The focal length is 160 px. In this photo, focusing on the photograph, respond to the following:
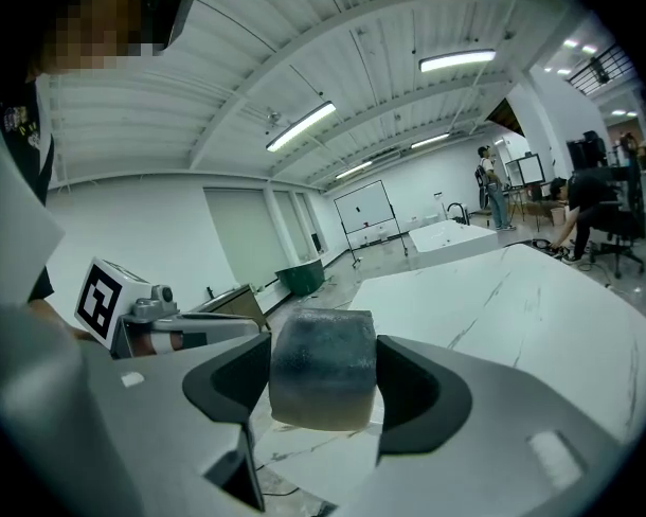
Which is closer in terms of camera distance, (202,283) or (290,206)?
(202,283)

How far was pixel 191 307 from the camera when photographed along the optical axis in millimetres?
1702

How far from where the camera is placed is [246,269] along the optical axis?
2776mm

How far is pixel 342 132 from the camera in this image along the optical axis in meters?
2.509

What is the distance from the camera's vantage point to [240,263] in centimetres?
271.2

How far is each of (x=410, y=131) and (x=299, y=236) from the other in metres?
4.121

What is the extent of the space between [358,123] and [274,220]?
269.4 cm

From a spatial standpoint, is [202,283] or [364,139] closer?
[202,283]

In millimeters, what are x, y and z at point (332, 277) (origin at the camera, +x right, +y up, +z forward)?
(208, -432, 3690)

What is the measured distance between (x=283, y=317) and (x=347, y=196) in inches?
112.75

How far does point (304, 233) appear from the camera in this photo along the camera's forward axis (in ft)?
14.929

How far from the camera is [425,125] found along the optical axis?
114.99 inches

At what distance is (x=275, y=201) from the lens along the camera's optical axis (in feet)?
11.999

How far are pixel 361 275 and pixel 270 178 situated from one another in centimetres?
293.8

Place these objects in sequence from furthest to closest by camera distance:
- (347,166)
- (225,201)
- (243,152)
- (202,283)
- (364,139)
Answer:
(347,166) > (364,139) > (225,201) > (243,152) > (202,283)

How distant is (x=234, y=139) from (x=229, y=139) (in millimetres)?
84

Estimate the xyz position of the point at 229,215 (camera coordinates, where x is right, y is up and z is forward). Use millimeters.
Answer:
(-1747, 798, 2691)

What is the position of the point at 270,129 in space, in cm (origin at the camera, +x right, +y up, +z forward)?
(-82.6, 200.9, 203.8)

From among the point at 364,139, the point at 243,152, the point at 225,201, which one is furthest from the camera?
the point at 364,139

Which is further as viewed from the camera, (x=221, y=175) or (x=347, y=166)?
(x=347, y=166)

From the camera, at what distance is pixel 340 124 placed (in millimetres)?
2455

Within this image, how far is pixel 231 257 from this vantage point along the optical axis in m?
2.561

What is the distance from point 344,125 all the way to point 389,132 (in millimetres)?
1616
